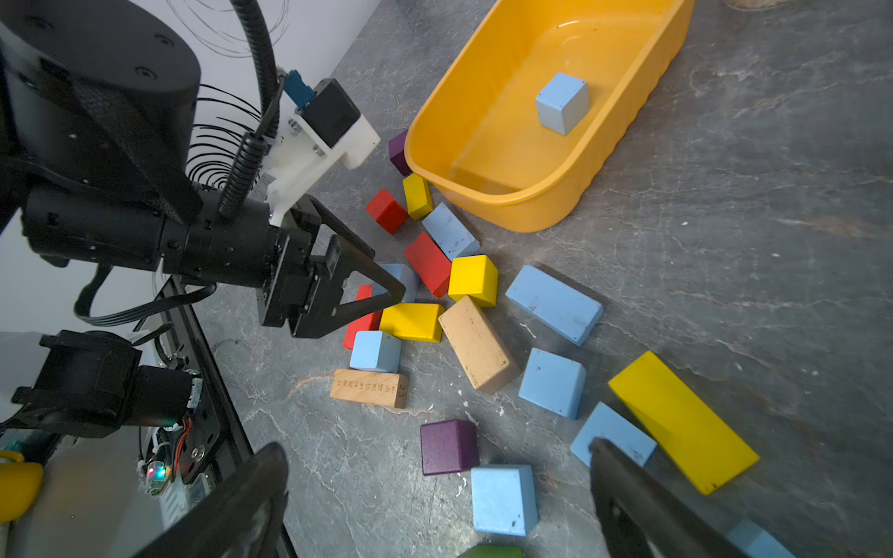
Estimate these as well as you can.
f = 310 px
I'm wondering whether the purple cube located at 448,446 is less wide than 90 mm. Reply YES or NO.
YES
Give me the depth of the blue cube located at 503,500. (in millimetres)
175 mm
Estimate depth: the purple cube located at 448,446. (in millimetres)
200 mm
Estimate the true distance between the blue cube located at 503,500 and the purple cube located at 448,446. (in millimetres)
42 mm
